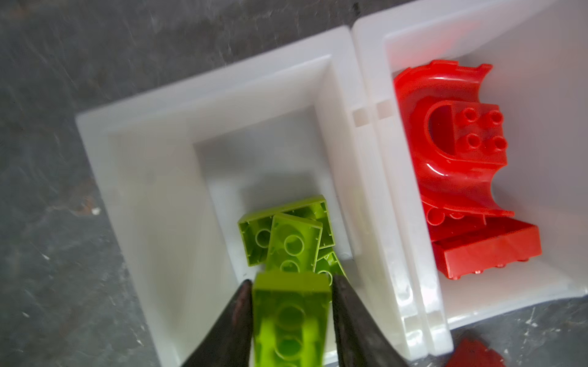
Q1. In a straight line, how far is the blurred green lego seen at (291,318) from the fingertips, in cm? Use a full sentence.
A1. The Euclidean distance from the gripper fingertips to the blurred green lego seen at (291,318) is 1.4 cm.

